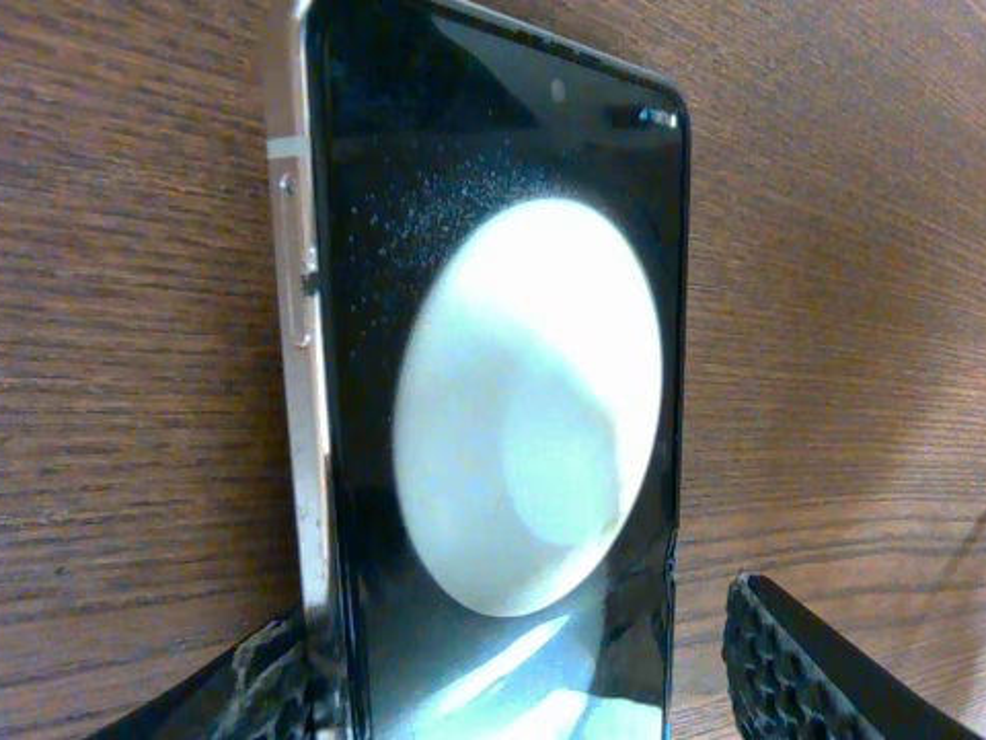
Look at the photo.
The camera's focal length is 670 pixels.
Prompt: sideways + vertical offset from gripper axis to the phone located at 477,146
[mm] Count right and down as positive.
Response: (-9, -61)

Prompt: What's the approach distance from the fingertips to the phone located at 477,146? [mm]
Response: 12

